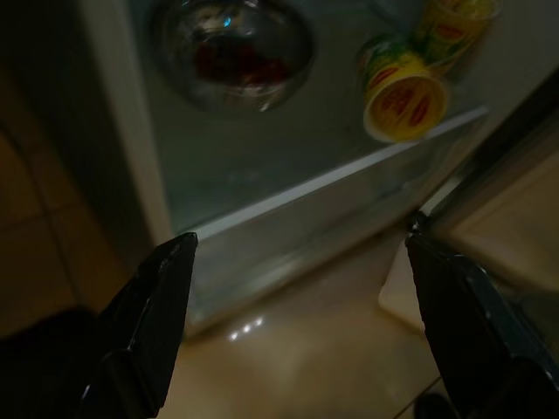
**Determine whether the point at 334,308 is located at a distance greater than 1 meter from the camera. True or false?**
false

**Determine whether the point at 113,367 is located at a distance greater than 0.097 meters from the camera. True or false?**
false

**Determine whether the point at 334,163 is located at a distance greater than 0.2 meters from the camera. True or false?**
true

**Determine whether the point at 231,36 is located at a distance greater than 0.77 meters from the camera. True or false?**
false

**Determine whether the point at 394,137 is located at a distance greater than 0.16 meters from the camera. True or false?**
true

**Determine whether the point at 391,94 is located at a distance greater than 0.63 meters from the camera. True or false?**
false

